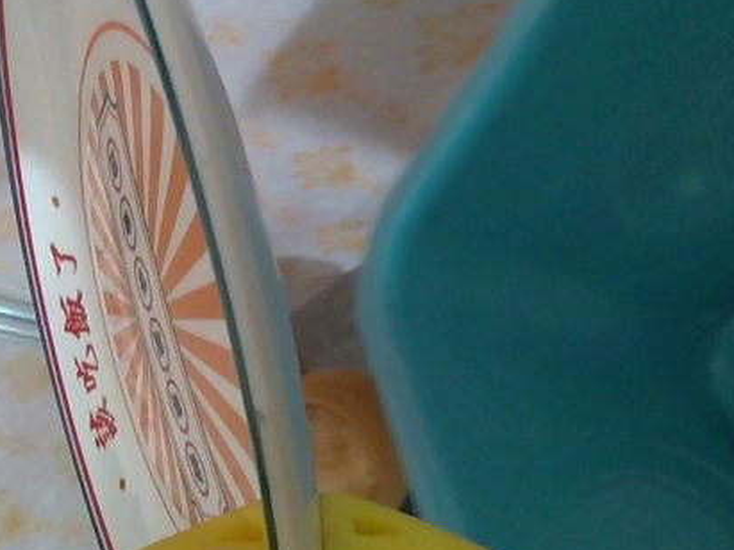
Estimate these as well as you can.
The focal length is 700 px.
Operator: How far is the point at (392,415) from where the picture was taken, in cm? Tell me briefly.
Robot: The camera sees the point at (392,415) at a depth of 22 centimeters.
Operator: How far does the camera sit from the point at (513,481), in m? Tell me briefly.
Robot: The point at (513,481) is at a depth of 0.22 meters.
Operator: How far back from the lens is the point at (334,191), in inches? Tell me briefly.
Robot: The point at (334,191) sits 21 inches from the camera.
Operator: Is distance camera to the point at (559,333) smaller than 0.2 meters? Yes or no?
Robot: No
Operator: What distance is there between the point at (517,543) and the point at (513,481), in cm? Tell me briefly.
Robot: A string stretched from the point at (517,543) to the point at (513,481) would measure 2 centimeters.
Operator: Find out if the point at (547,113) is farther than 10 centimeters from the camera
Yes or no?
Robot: Yes
